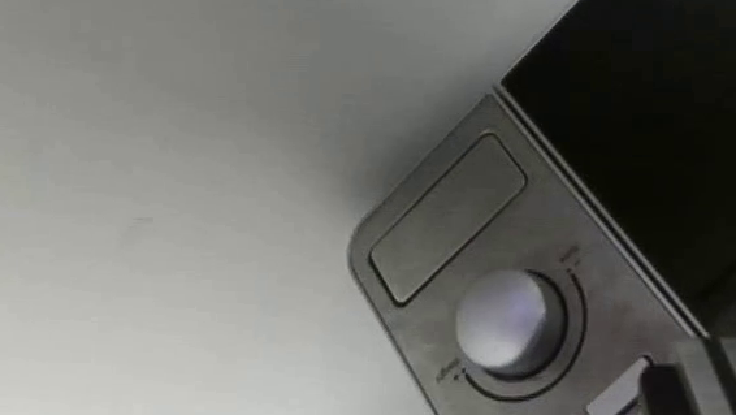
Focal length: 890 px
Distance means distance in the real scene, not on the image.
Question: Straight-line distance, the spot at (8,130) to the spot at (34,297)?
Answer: roughly 0.062 m

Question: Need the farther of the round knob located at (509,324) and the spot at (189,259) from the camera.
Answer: the spot at (189,259)

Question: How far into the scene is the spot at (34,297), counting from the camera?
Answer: roughly 0.294 m

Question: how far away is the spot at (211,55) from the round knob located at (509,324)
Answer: roughly 0.111 m

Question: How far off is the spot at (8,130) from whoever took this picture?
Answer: roughly 0.255 m

